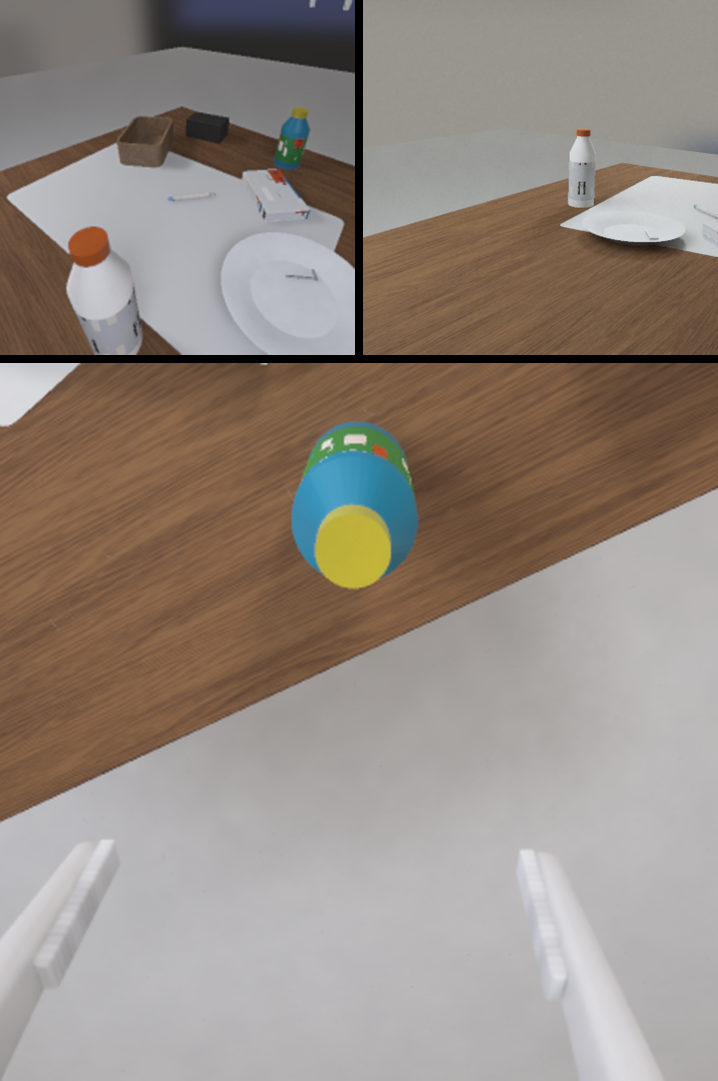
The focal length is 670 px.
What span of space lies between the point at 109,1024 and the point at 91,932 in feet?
1.168

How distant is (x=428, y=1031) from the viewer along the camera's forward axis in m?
1.782

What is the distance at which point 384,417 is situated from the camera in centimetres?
35.5

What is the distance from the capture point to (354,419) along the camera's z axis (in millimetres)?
356

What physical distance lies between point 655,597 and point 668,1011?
118.1 cm

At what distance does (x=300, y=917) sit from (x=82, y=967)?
0.560 meters

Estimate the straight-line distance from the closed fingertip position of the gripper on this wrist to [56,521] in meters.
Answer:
0.344

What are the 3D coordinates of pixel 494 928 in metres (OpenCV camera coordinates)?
(0.317, 0.482, 1.560)

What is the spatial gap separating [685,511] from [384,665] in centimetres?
54.0

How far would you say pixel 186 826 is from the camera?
1399mm

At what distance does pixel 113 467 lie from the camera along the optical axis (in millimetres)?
372

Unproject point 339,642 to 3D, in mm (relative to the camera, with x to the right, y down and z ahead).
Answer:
(-12, -50, 427)

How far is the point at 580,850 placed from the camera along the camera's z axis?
56.04 inches

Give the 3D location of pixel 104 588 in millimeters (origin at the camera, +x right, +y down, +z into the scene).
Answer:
(-153, -80, 410)

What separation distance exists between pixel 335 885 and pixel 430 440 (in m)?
1.242

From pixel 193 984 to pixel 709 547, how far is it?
1.481 metres

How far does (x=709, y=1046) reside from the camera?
5.943ft

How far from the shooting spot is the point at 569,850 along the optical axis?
4.671 ft

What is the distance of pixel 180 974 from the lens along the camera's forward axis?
166.2 cm
